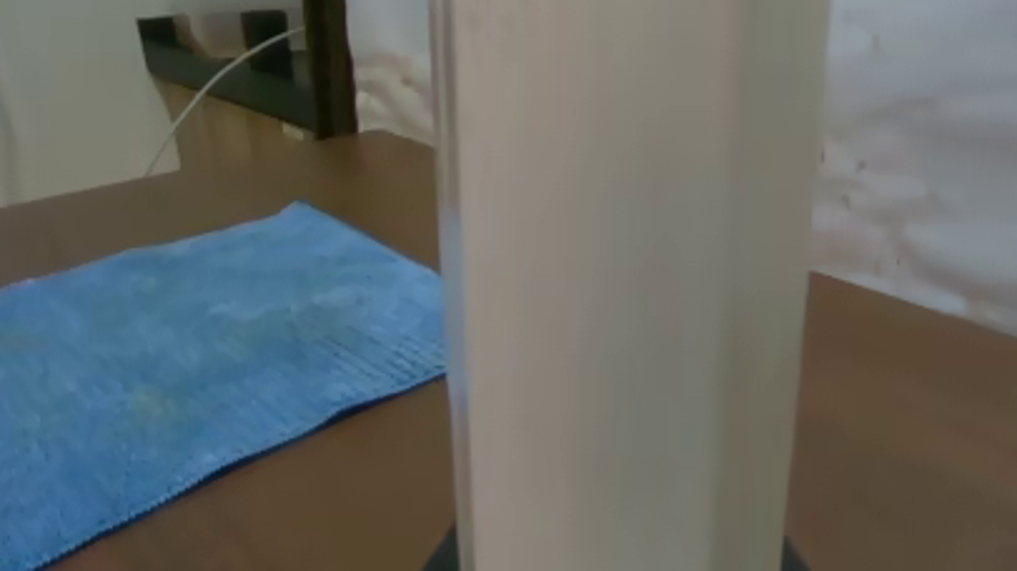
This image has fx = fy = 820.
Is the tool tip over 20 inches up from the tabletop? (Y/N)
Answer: N
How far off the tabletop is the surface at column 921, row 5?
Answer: 6.9 inches
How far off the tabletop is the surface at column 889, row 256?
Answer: 0.9 inches
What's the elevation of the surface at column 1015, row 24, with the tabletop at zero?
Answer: 6.7 inches
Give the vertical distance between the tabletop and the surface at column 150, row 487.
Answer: 0.0 inches
